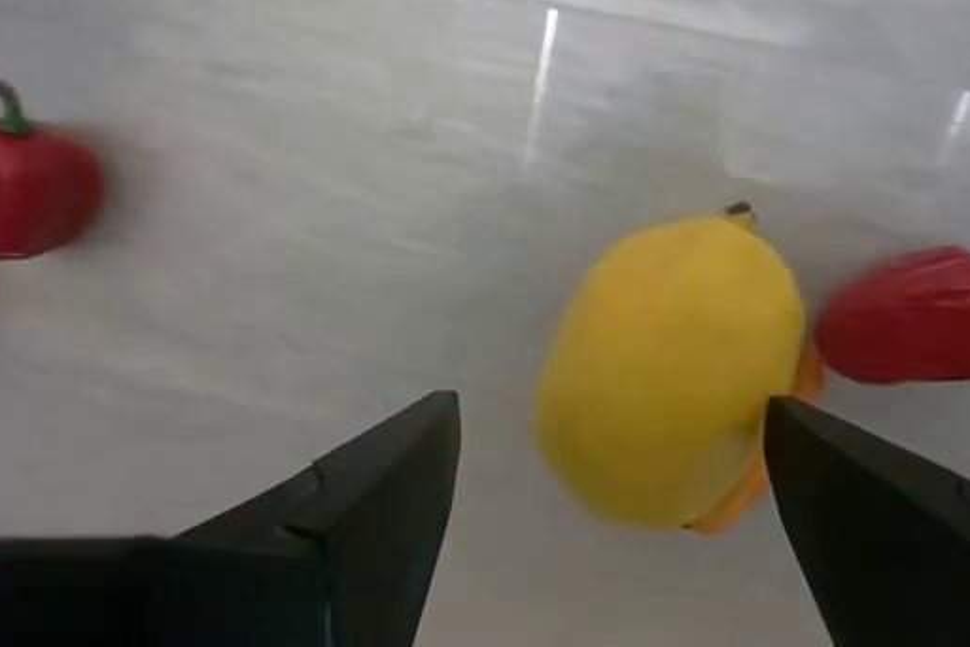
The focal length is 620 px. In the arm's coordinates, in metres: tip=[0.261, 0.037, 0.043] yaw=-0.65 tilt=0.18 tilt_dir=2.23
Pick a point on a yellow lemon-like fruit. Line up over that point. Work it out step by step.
Yellow lemon-like fruit: at (668, 375)
Where the gripper would land: (622, 392)
Error right in the image ≈ 0.008 m
Error up in the image ≈ 0.004 m
Image right, in the arm's axes = (cos(yaw), sin(yaw)) = (cos(-0.65), sin(-0.65)) = (0.796, -0.605)
Image up, in the arm's axes = (-sin(yaw), cos(yaw)) = (0.605, 0.796)
Move = error right × image right + error up × image up = 0.008 × (0.796, -0.605) + 0.004 × (0.605, 0.796) = (0.009, -0.002) m
Goal = tip + move = (0.261, 0.037) + (0.009, -0.002) = (0.270, 0.035) m
Distance to move = √(0.009² + (-0.002)²) = 0.009 m
Lined up before moving (within 0.02 m)? 0.009 < 0.02, so yes
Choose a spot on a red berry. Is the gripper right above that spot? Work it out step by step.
Red berry: at (923, 320)
Where the gripper would land: (622, 392)
Error right in the image ≈ 0.062 m
Error up in the image ≈ 0.009 m
Image right, in the arm's axes = (cos(yaw), sin(yaw)) = (cos(-0.65), sin(-0.65)) = (0.796, -0.605)
Image up, in the arm's axes = (-sin(yaw), cos(yaw)) = (0.605, 0.796)
Move = error right × image right + error up × image up = 0.062 × (0.796, -0.605) + 0.009 × (0.605, 0.796) = (0.055, -0.030) m
Goal = tip + move = (0.261, 0.037) + (0.055, -0.030) = (0.316, 0.007) m
Distance to move = √(0.055² + (-0.030)²) = 0.063 m
Lined up (within 0.02 m)? 0.063 ≥ 0.02, so no
